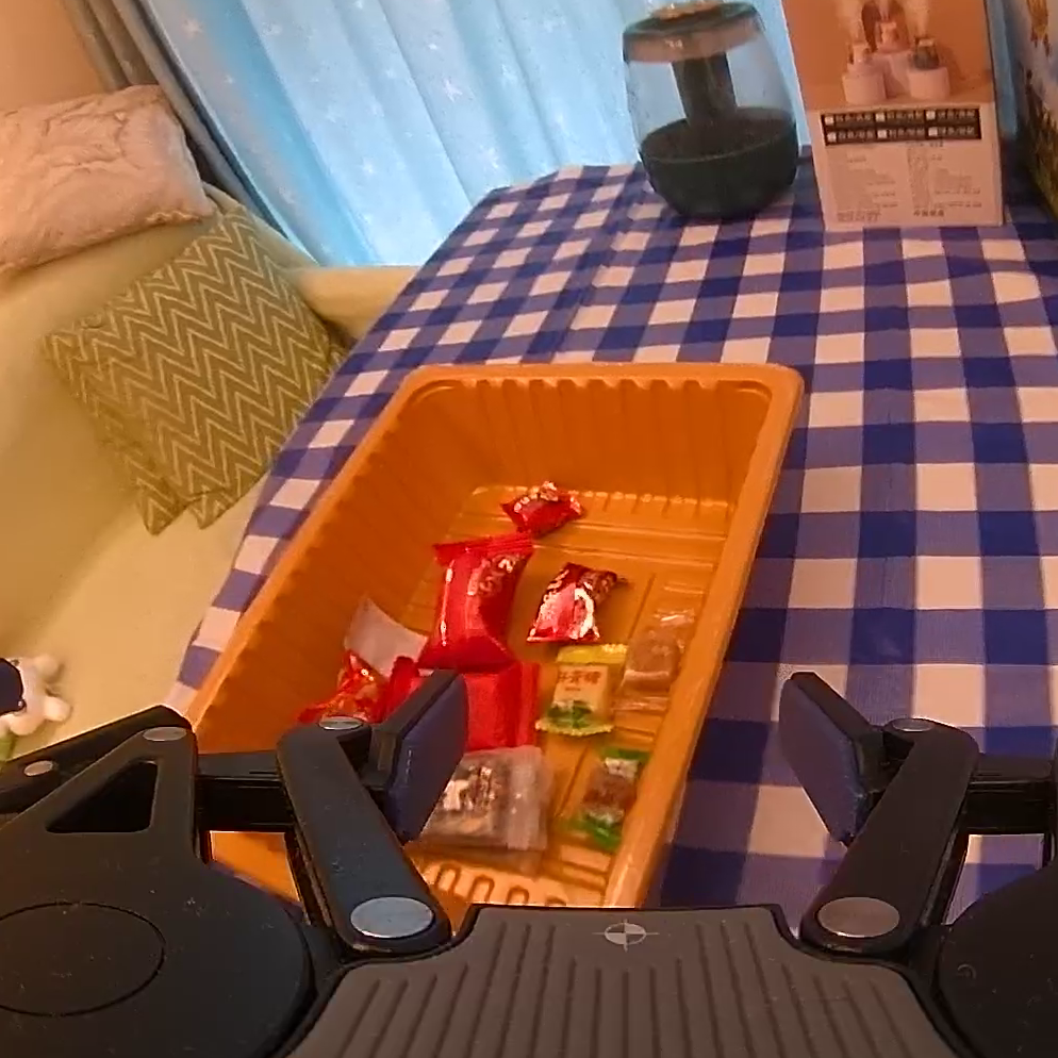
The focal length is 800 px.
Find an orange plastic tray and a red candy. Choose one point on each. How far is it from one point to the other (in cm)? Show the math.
Orange plastic tray: pixel (670, 455), depth ≈ 38.1 cm
Red candy: pixel (546, 507), depth ≈ 39.3 cm
Difference in the image plane ≈ 6.5 cm
Depth difference = 39.3 − 38.1 = 1.2 cm
Straight-line distance = √(difference in the image plane² + depth difference²) = √(6.5² + 1.2²) = 6.6 cm
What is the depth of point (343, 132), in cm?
113.5
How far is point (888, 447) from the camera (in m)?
0.376
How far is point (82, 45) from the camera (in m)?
1.127
